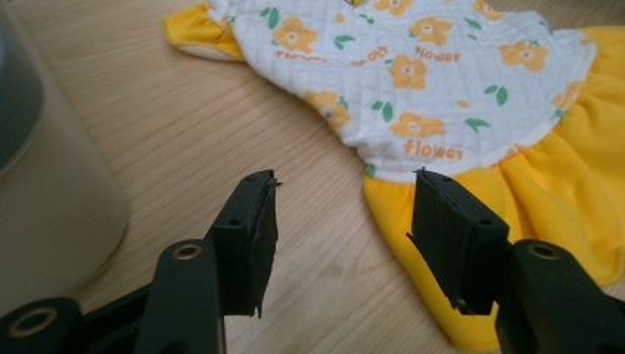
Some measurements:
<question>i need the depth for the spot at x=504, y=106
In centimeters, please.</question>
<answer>18.5 cm, roughly.</answer>
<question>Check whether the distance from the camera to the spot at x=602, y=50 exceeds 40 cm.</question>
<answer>no</answer>
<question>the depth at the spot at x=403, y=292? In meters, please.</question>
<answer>Maybe 0.142 m.</answer>
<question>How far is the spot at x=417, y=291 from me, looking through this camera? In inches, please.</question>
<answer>Around 5.6 in.</answer>
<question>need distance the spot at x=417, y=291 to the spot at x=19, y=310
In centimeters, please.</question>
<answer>It's about 13.4 cm.</answer>
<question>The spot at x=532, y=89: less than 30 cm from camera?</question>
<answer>yes</answer>
